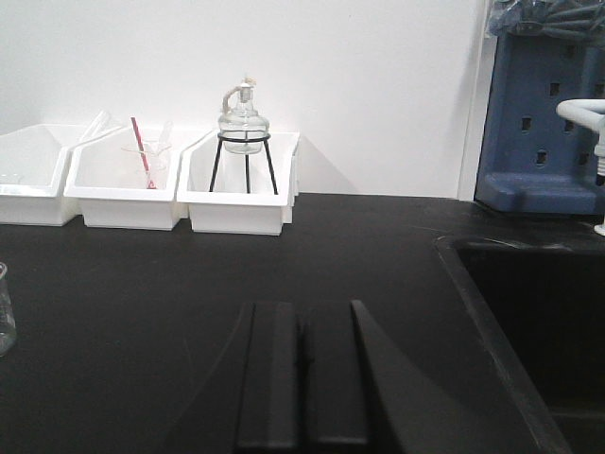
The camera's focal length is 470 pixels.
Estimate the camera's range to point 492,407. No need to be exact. around 37 cm
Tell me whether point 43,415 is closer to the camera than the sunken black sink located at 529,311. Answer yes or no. yes
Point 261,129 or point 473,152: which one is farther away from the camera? point 473,152
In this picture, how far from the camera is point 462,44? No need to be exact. around 78 cm
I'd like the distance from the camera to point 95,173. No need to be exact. around 71 cm
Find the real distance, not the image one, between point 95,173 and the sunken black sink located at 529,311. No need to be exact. around 67 cm
